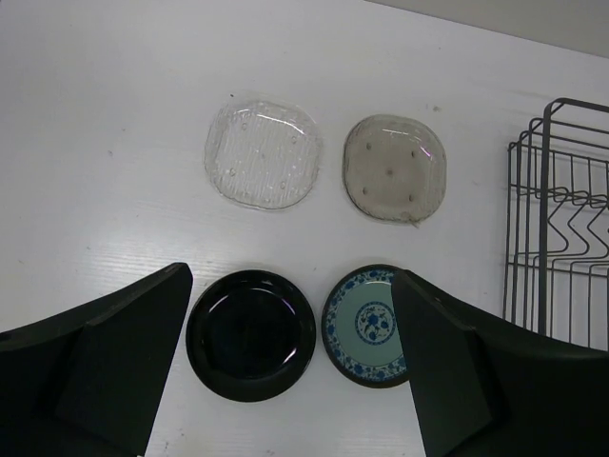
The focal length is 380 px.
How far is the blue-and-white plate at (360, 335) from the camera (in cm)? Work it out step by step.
Real span ~ 14.1 cm
Opposite edges: (355, 270), (368, 386)
Apparent span = sqrt((368 - 355)**2 + (386 - 270)**2) = 117 px
Depth = focal length * real span / apparent span = 380 * 14.1 / 117 = 45.8 cm
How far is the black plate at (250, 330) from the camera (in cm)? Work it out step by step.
Real span ~ 14.9 cm
Opposite edges: (251, 270), (251, 401)
Apparent span = 401 - 270 = 131 px
Depth = focal length * real span / apparent span = 380 * 14.9 / 131 = 43.2 cm
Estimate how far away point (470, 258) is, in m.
0.512
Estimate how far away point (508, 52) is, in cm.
56.6
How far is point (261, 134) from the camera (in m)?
0.483
